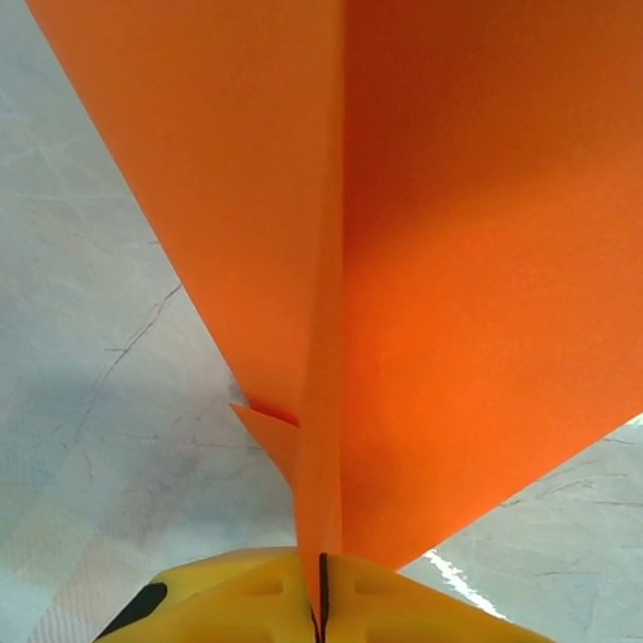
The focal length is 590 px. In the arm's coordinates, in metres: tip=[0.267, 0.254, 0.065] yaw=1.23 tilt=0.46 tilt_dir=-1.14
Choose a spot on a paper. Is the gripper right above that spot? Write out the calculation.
Paper: pixel (484, 226)
Going straight down, the gripper lands at: (393, 378)
Gap right in the image ≈ 0.012 m
Gap up in the image ≈ 0.037 m
Image right, in the arm's axes = (cos(yaw), sin(yaw)) = (cos(1.23), sin(1.23)) = (0.334, 0.942)
Image up, in the arm's axes = (-sin(yaw), cos(yaw)) = (-0.942, 0.334)
Move = gap right × image right + gap up × image up = 0.012 × (0.334, 0.942) + 0.037 × (-0.942, 0.334) = (-0.031, 0.024) m
Goal = tip + move = (0.267, 0.254) + (-0.031, 0.024) = (0.236, 0.278) m
Distance to move = √((-0.031)² + 0.024²) = 0.039 m
Lined up (within 0.02 m)? 0.039 ≥ 0.02, so no
